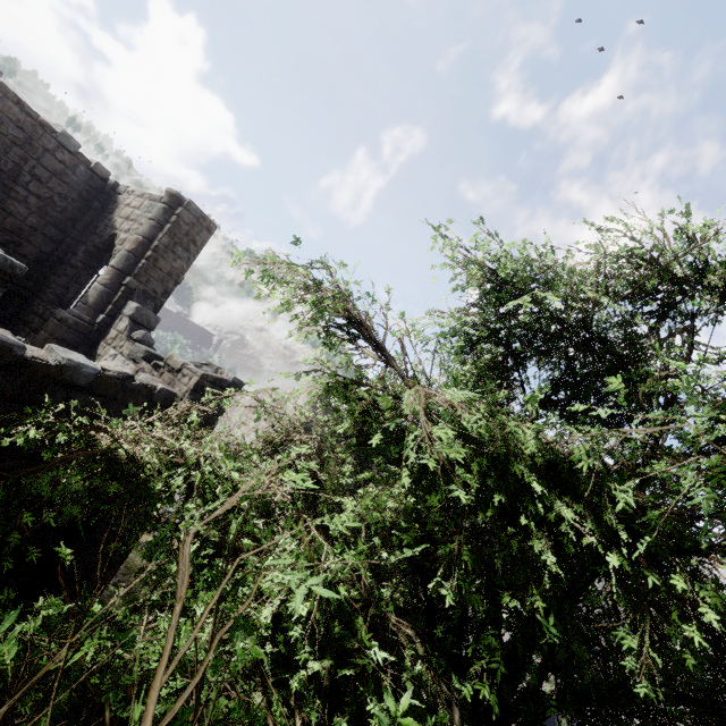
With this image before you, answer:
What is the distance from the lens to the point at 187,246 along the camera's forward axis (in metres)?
11.8

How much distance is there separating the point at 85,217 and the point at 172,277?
4846 mm

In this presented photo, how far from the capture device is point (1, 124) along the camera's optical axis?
1095 cm

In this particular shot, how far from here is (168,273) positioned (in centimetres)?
1162

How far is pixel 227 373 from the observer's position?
9.52 meters

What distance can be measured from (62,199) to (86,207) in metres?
0.71

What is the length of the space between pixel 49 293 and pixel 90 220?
3.05 m

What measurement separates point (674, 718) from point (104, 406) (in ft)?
29.0

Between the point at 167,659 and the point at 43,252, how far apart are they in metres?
16.6

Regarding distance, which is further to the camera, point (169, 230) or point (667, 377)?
point (169, 230)

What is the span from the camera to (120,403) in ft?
24.3

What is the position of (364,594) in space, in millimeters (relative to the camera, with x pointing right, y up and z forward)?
(20, -2686, 4203)

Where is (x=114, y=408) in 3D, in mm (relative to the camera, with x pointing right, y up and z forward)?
(-5037, -929, 7344)

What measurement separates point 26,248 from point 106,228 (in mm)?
2620

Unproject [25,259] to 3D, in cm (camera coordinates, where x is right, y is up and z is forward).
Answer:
(-1164, 358, 1252)

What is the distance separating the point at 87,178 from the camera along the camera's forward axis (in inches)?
515

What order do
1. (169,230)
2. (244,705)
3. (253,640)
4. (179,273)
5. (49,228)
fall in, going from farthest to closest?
(49,228)
(179,273)
(169,230)
(244,705)
(253,640)

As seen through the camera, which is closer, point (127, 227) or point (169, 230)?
point (169, 230)

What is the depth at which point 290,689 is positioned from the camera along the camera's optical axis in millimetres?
3158

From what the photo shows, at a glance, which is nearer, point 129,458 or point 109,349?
point 129,458

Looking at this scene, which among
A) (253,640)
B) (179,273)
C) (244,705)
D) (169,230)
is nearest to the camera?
(253,640)

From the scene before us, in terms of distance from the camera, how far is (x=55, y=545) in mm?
7430

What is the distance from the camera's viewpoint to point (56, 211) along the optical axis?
41.7 ft
